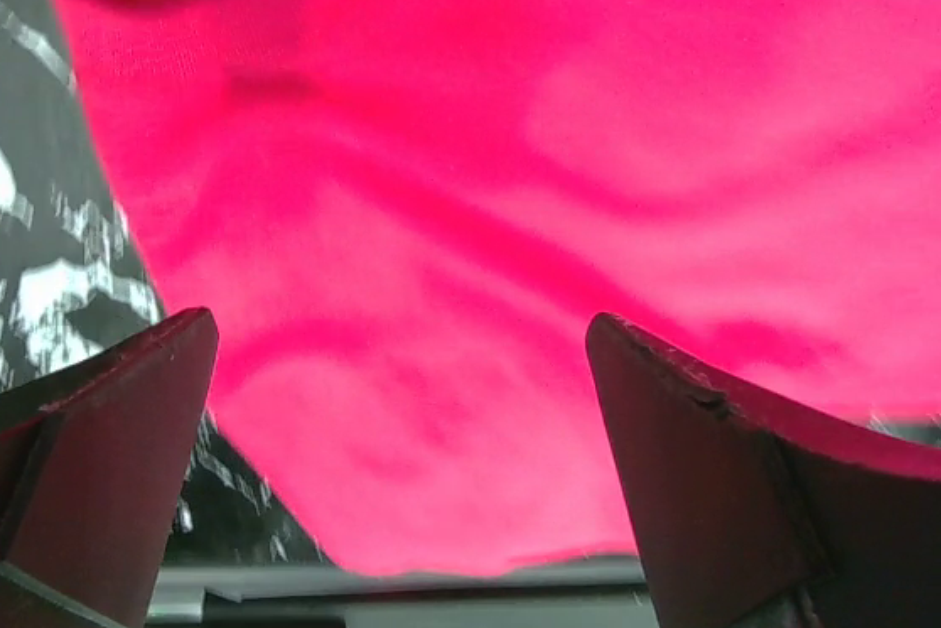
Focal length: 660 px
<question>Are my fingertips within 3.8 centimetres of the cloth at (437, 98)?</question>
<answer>No.</answer>
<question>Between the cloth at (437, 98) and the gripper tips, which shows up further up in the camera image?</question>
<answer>The cloth at (437, 98).</answer>
